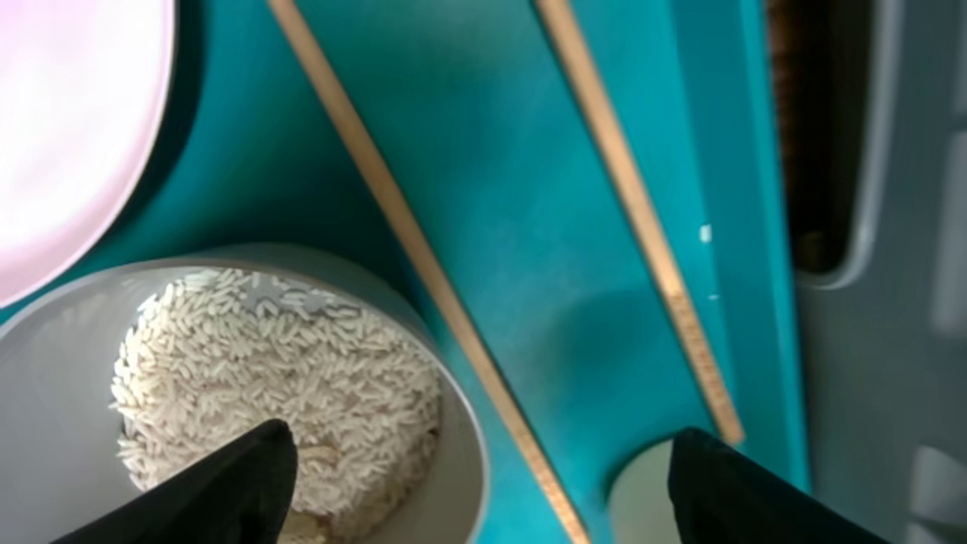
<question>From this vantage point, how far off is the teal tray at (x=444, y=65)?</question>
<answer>About 0.128 metres</answer>
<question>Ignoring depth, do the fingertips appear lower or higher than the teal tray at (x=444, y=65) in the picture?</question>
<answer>Lower</answer>
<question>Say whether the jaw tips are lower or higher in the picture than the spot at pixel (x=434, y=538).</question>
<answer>Higher</answer>
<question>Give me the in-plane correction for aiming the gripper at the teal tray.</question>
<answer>Left by 0.010 metres and up by 0.065 metres</answer>
